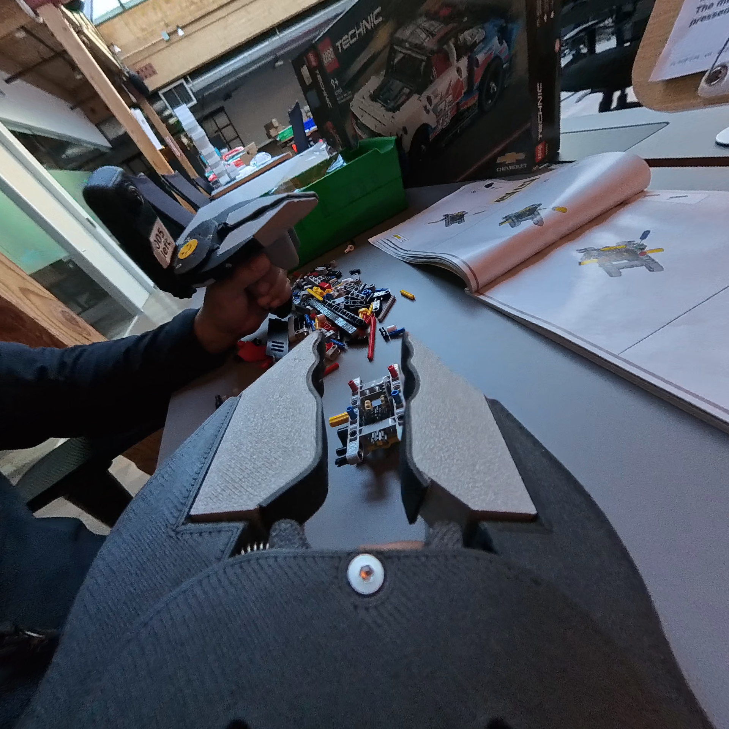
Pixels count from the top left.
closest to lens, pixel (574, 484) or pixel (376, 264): pixel (574, 484)
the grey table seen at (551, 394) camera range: 18 centimetres
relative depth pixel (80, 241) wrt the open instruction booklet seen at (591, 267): 357 centimetres
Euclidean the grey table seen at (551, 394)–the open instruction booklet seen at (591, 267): 13 centimetres
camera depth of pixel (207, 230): 31 centimetres
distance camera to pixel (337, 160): 61 centimetres
